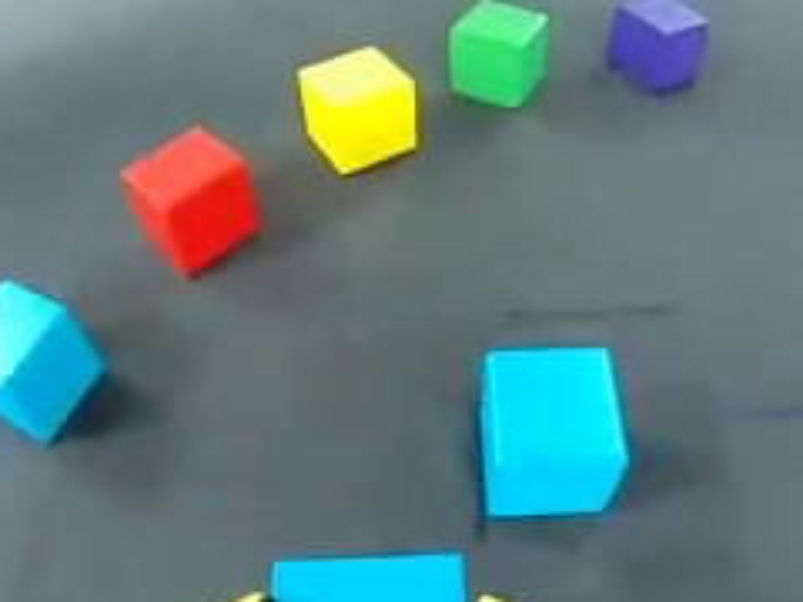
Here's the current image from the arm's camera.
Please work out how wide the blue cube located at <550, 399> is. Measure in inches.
Approximately 1.3 inches.

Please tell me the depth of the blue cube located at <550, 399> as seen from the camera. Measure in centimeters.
I'd estimate 15.6 centimeters.

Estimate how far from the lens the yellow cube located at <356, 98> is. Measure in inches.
Looks like 8.9 inches.

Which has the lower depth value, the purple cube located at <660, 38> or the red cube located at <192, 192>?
The red cube is in front.

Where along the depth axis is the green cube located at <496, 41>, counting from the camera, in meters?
Approximately 0.247 meters.

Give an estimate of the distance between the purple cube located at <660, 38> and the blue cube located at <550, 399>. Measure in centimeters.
Straight line: 18.2 centimeters.

